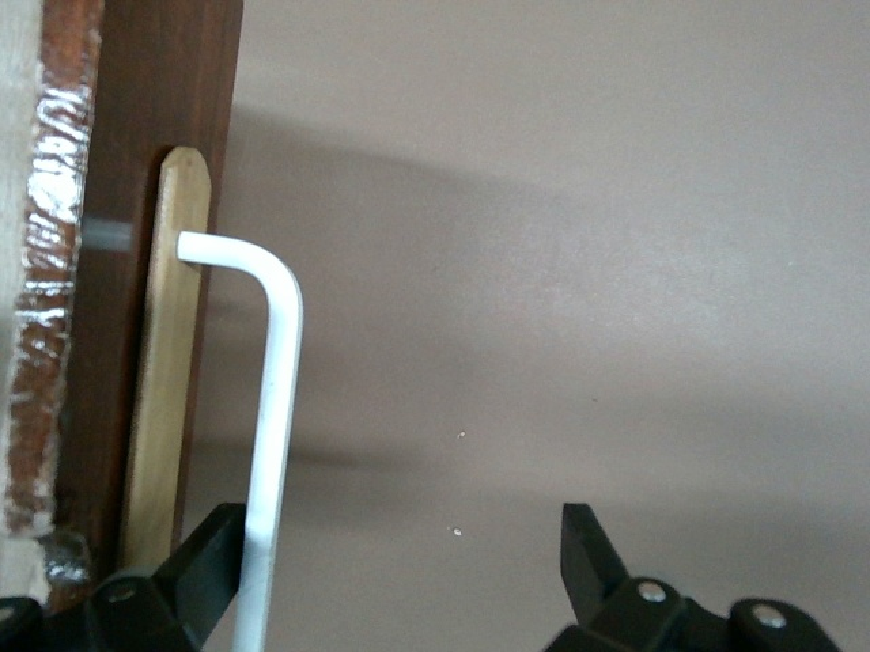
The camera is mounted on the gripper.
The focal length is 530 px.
How far is the white bar handle at [197, 247] displaced sideways from the gripper fingers?

left by 0.049 meters

Vertically, in the gripper's view, how far is the white bar handle at [197, 247] from the jaws' center line?

up by 0.086 meters

